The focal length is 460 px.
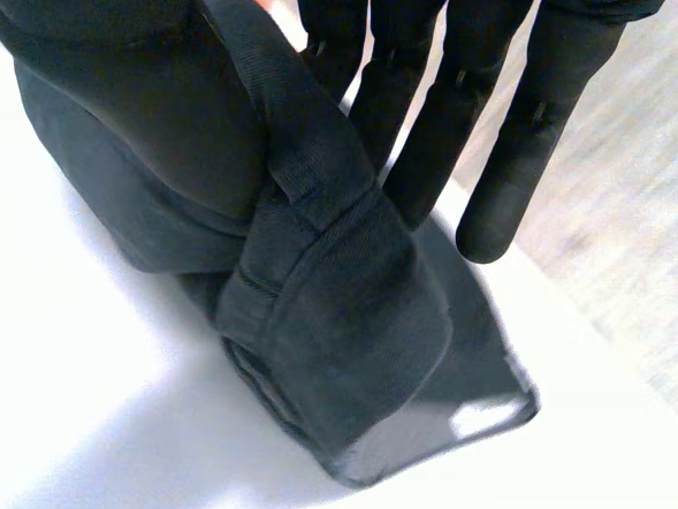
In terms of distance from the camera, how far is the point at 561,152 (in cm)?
58.2

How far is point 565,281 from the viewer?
2.008 feet

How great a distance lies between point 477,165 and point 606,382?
326mm

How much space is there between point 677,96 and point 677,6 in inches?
3.75

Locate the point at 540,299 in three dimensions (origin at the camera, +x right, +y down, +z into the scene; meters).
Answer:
(0.261, 0.059, 0.585)

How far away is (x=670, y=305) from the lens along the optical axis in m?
0.549

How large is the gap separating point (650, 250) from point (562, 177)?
13.7cm

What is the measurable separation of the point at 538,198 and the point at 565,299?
5.62 inches

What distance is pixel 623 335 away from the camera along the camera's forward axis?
585 mm

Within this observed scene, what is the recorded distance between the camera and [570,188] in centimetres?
58.5

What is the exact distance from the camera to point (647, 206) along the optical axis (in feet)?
1.772

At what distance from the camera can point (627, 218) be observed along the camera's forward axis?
55.5 cm

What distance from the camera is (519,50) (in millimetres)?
584

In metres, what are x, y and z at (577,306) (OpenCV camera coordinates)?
(0.322, 0.071, 0.610)

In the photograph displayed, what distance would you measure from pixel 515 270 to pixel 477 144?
0.613ft

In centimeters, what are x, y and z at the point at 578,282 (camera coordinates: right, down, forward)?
(32.1, 3.8, 60.4)

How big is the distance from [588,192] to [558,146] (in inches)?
2.77

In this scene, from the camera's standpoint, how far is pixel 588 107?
55.4 centimetres
